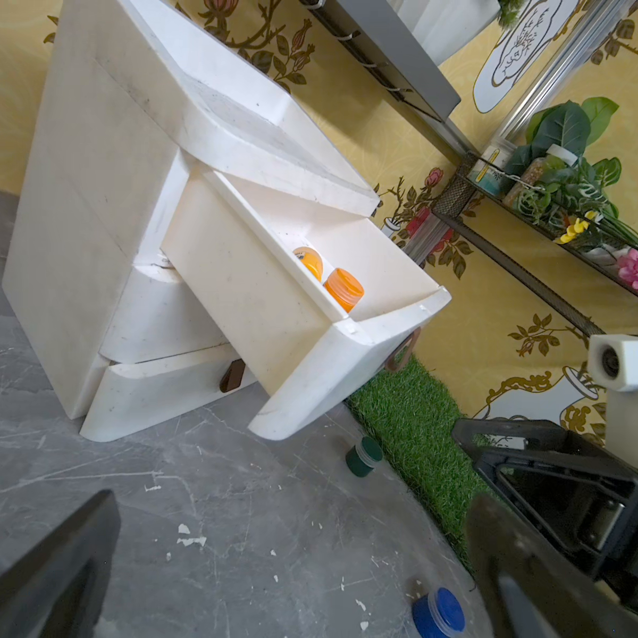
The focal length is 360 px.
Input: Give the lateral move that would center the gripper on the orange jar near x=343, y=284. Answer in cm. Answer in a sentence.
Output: To line the gripper up with the orange jar near x=343, y=284, it needs to move 5.5 centimetres right.
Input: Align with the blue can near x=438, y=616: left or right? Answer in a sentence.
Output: The blue can near x=438, y=616 lies to the gripper's right.
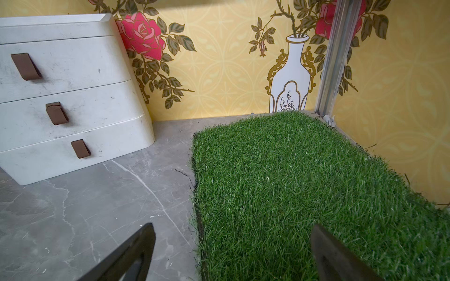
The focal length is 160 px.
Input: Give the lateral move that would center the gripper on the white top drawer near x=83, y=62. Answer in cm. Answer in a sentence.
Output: To line the gripper up with the white top drawer near x=83, y=62, it needs to move 27.8 centimetres left.
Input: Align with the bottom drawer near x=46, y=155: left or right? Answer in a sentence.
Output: The bottom drawer near x=46, y=155 lies to the gripper's left.
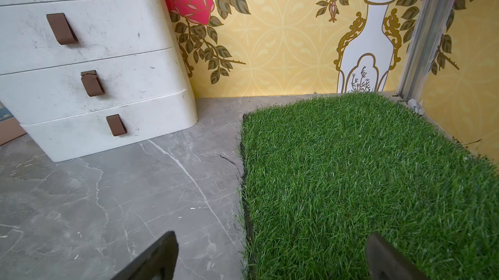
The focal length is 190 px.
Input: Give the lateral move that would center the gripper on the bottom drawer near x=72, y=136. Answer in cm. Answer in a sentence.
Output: To line the gripper up with the bottom drawer near x=72, y=136, it needs to move 35.3 centimetres left.
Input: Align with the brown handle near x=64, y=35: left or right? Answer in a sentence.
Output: The brown handle near x=64, y=35 lies to the gripper's left.
